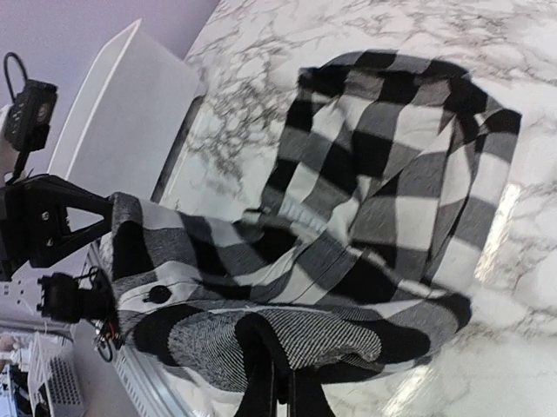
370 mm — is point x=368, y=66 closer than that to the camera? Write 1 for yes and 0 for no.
1
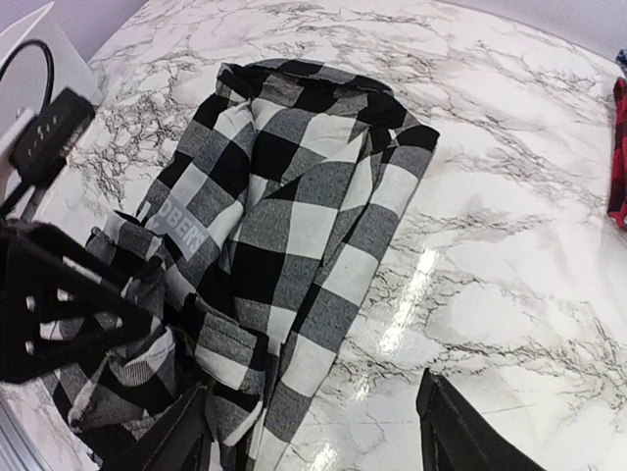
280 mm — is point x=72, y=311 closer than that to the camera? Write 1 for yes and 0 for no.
1
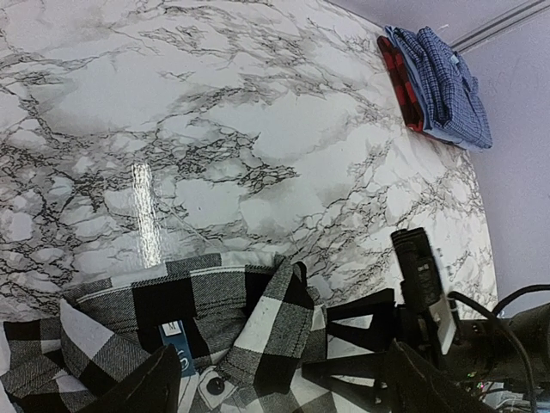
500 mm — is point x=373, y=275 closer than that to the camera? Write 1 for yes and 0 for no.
1
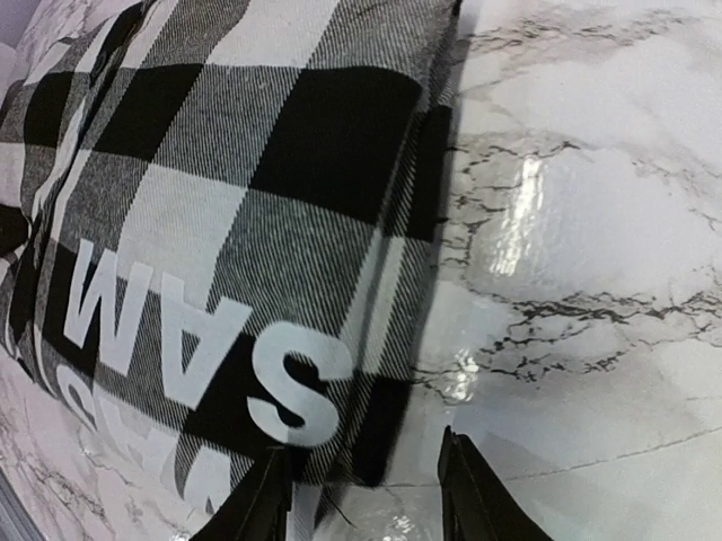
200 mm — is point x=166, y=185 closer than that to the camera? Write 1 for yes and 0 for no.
1
